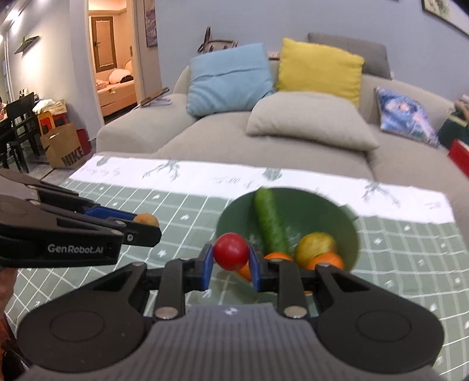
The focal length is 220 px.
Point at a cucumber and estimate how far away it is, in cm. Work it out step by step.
Location: (270, 223)
Endpoints: (258, 227), (280, 220)
Apparent size = √((280 − 258)² + (227 − 220)²) = 23 px
True size ≈ 3.3 cm
Distance from the camera = focal length × true size ÷ apparent size = 220 × 3.3 ÷ 23 = 31.6 cm
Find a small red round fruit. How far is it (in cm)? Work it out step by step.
Location: (230, 251)
Endpoints: (230, 232), (232, 270)
Apparent size = √((232 − 230)² + (270 − 232)²) = 38 px
True size ≈ 2.5 cm
Distance from the camera = focal length × true size ÷ apparent size = 220 × 2.5 ÷ 38 = 14.5 cm
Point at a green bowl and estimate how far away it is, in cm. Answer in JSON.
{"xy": [331, 211], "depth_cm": 31.8}
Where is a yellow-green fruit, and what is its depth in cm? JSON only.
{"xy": [314, 246], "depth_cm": 27.7}
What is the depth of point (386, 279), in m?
0.273
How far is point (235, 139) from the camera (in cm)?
71.5
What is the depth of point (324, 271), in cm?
8.3
